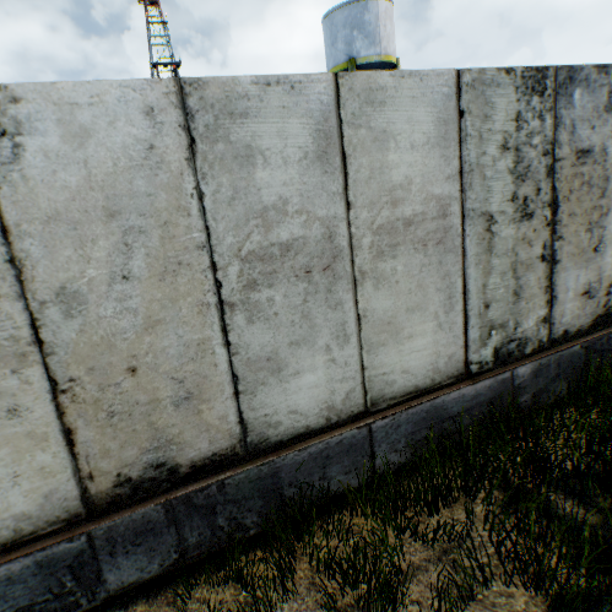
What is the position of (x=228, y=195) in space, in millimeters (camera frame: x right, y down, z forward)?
(-571, -809, 2789)

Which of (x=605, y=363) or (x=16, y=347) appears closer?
(x=16, y=347)

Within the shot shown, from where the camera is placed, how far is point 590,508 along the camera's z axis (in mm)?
3684

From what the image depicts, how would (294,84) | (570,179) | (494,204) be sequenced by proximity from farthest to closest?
(570,179)
(494,204)
(294,84)

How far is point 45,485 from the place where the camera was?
8.65 feet

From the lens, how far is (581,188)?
447cm

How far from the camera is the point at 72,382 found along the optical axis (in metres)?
2.58

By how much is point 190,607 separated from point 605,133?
19.8 feet

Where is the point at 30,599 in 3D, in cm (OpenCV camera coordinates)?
(-197, 208, 271)

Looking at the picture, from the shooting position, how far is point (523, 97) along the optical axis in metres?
3.84

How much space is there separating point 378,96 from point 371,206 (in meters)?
0.87

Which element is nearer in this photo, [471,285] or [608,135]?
[471,285]

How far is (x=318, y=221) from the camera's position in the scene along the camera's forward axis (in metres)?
3.15

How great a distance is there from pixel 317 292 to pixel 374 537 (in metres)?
2.00

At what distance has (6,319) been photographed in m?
2.33

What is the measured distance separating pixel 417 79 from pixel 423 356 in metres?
2.48

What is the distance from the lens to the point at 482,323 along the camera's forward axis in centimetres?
422

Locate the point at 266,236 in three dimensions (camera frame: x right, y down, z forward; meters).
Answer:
(-0.31, -0.54, 2.98)

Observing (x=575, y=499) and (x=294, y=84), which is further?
(x=575, y=499)

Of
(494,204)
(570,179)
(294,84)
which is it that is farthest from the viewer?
(570,179)

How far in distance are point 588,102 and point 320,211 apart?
10.8 ft

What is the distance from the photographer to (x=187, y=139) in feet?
8.47

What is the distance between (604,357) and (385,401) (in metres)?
3.22
